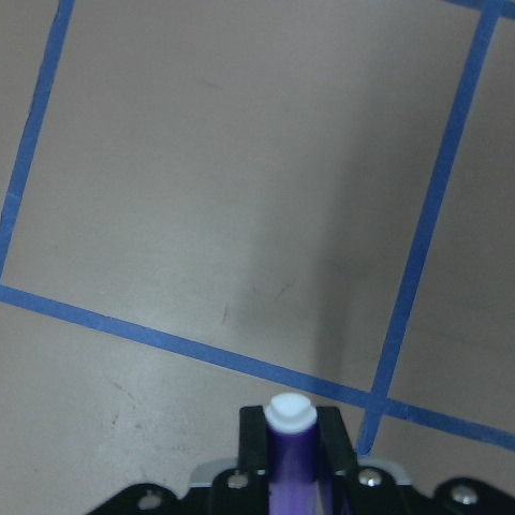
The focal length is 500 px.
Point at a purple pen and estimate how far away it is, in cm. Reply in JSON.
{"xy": [289, 413], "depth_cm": 14.7}
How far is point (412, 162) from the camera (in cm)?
28.9
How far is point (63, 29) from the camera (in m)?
0.296
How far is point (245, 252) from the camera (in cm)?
29.5
